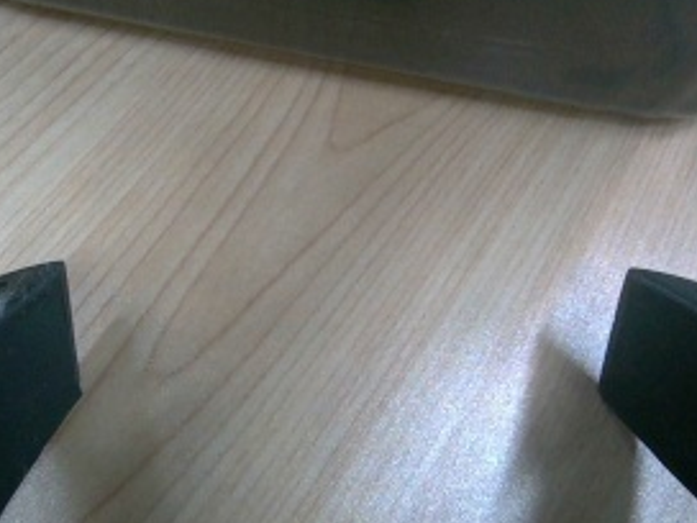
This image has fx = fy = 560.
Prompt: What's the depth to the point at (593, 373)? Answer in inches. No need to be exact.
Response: 4 inches

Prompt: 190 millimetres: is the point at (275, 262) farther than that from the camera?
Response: nope

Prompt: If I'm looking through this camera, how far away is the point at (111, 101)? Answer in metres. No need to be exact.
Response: 0.12 metres

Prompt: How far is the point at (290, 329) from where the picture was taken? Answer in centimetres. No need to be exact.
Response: 10 centimetres

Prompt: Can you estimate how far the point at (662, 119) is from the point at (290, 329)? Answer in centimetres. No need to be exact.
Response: 10 centimetres

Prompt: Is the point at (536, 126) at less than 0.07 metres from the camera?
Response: nope

